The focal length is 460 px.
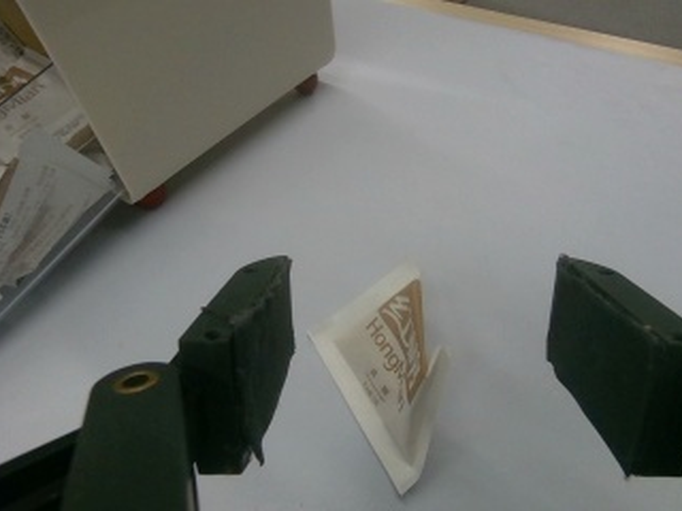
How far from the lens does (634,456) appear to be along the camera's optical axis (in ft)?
0.229

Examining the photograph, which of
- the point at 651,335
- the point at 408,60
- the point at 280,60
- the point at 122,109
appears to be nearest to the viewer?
the point at 651,335

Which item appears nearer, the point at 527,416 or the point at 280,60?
the point at 527,416

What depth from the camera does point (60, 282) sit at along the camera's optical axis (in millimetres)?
211

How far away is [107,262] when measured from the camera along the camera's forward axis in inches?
8.51

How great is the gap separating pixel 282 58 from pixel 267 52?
1.2 cm

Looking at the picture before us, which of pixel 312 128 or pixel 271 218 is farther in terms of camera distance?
pixel 312 128

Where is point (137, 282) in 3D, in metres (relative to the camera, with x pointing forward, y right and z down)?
(0.207, -0.087, 0.011)

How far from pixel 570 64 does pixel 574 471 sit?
0.876 feet

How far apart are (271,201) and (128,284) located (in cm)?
7.4

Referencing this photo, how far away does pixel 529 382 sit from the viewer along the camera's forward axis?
16.1 centimetres

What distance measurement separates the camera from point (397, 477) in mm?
144

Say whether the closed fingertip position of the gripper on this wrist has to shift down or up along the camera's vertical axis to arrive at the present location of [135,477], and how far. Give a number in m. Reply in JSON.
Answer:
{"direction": "down", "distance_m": 0.017}

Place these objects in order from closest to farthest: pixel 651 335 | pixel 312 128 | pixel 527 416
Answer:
1. pixel 651 335
2. pixel 527 416
3. pixel 312 128

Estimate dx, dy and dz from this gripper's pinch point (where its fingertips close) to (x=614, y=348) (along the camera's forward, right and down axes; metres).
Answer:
(-0.037, 0.028, 0.009)

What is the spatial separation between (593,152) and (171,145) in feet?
0.704

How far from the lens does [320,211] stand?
0.742 ft

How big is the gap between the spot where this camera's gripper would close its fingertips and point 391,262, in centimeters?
9.1

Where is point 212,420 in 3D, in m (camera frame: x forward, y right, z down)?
(0.072, -0.020, 0.025)

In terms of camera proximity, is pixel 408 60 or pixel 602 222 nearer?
pixel 602 222

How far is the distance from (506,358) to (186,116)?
0.174m

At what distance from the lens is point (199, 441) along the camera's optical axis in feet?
0.241

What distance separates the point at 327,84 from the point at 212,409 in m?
0.266

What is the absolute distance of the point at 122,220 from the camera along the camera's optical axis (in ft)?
0.765

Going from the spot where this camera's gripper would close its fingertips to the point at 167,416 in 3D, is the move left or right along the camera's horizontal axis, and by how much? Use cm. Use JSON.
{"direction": "left", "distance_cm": 4.0}

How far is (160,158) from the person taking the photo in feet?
0.707

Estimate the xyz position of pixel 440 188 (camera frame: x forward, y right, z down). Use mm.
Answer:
(231, 50, -34)
